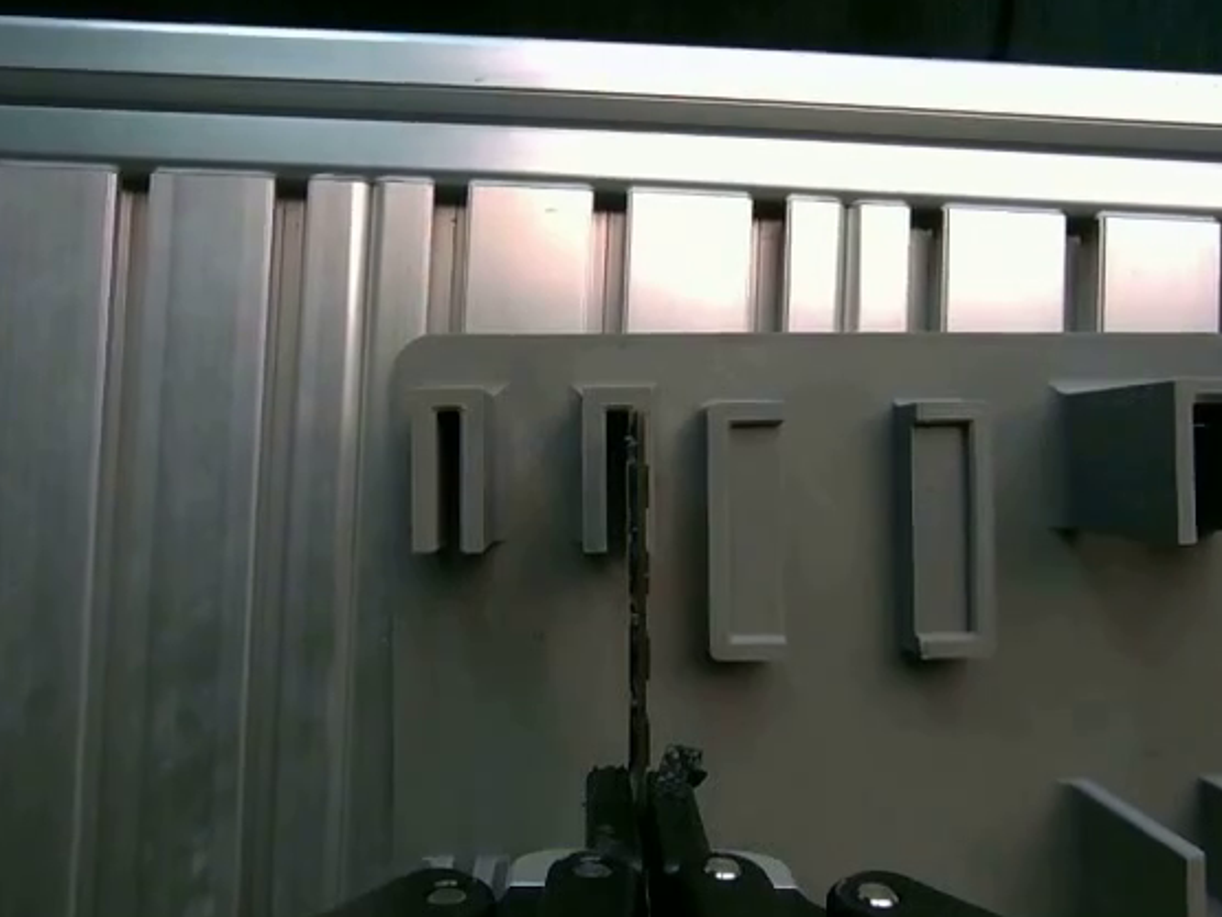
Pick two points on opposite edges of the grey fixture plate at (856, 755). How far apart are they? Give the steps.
Physical size ≈ 13.2 cm
Edge pixels: (811, 337), (811, 887)
Size in the image = 887 - 337 = 550 px
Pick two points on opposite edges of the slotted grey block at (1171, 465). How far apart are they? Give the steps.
Physical size ≈ 3.3 cm
Edge pixels: (1171, 381), (1171, 544)
Size in the image = 544 - 381 = 163 px
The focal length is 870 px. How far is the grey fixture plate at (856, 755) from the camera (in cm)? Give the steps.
Distance = focal length * physical size / size in the image = 870 * 13.2 / 550 = 20.9 cm
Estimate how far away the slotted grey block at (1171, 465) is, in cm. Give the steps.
Distance = focal length * physical size / size in the image = 870 * 3.3 / 163 = 17.6 cm
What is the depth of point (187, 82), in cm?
21.3
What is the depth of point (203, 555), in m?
0.210
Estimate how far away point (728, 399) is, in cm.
20.8
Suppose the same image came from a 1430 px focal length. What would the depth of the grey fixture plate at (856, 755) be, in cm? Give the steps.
Distance = focal length * physical size / size in the image = 1430 * 13.2 / 550 = 34.3 cm
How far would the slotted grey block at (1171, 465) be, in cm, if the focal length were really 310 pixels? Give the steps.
Distance = focal length * physical size / size in the image = 310 * 3.3 / 163 = 6.3 cm
